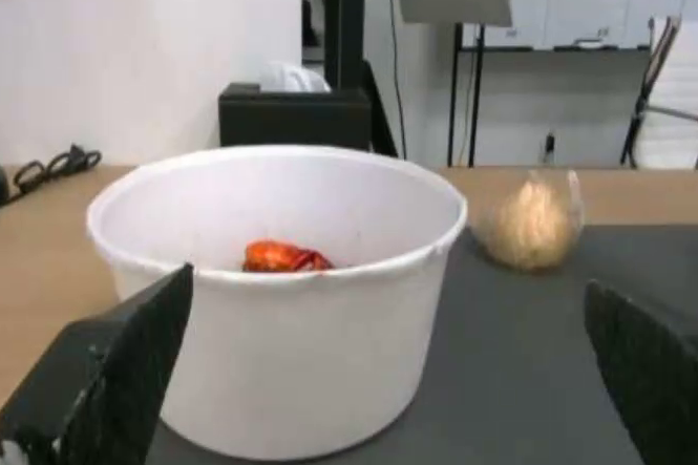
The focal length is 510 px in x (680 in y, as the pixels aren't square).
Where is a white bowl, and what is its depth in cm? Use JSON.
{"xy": [296, 365], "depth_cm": 24.9}
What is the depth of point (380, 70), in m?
2.881
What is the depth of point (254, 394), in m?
0.256
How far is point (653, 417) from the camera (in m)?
0.099
